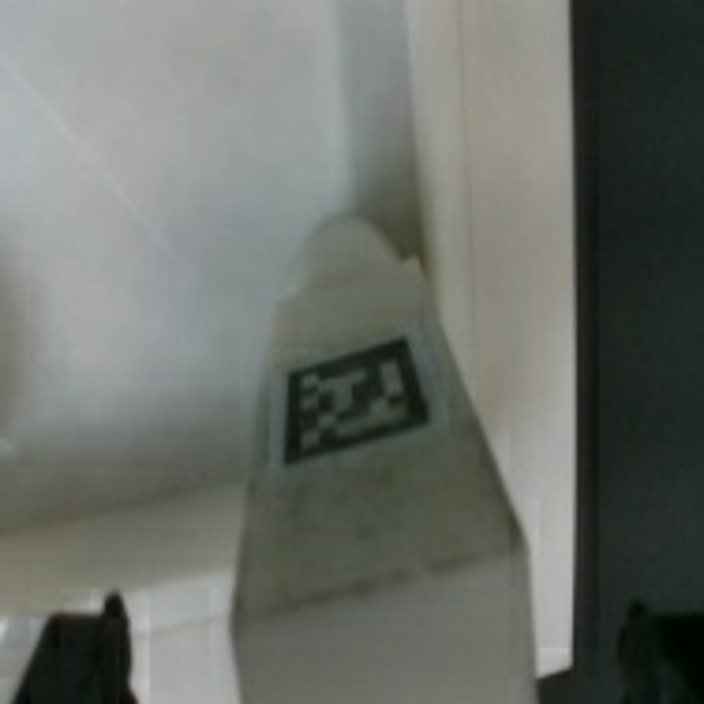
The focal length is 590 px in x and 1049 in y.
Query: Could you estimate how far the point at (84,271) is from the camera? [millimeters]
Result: roughly 141 mm
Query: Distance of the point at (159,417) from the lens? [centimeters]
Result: roughly 15 cm
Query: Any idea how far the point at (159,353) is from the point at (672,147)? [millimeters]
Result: roughly 129 mm
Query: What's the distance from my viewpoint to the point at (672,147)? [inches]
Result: roughly 6 in
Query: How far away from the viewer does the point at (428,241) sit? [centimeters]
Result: roughly 12 cm
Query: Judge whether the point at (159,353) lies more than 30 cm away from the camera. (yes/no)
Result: no
